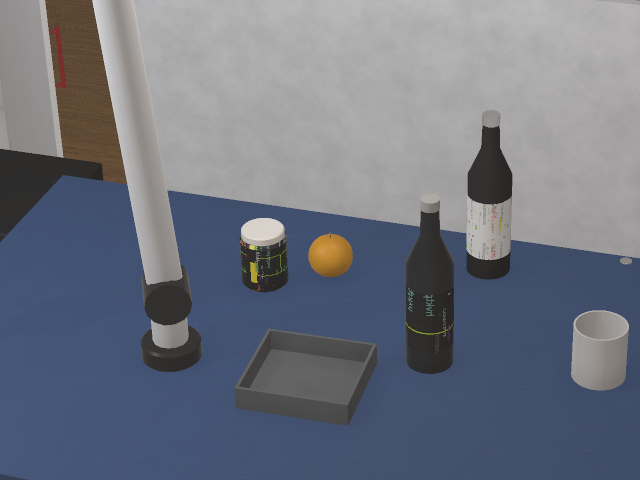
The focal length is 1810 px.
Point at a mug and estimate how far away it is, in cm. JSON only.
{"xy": [599, 350], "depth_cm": 280.7}
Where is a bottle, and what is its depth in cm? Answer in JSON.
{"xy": [489, 206], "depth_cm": 305.8}
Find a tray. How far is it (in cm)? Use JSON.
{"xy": [306, 376], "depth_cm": 289.6}
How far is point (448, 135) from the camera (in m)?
3.575
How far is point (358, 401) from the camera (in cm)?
283.3
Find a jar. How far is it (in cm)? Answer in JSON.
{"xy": [264, 255], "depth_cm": 307.5}
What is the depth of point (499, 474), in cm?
267.3
